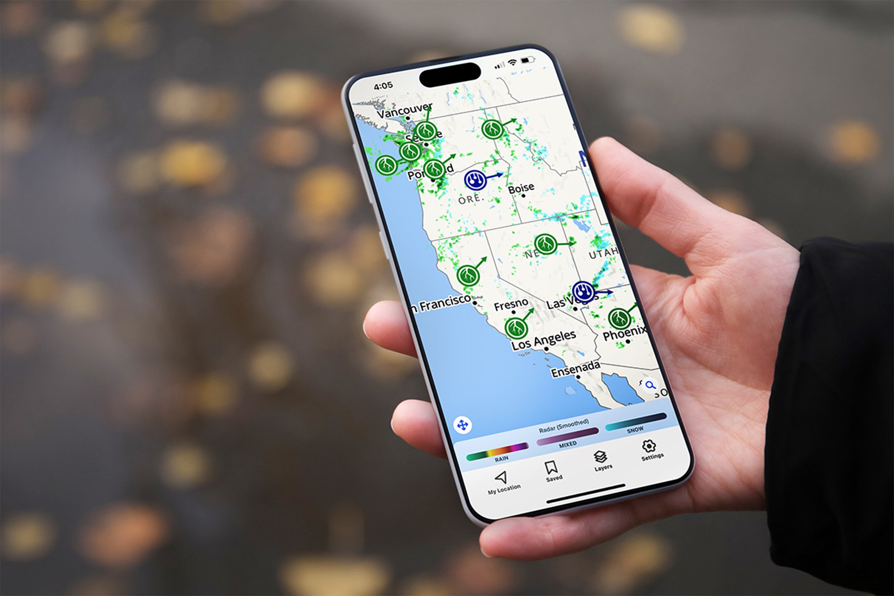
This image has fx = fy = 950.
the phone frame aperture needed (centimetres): 7.4
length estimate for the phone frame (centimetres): 15.8
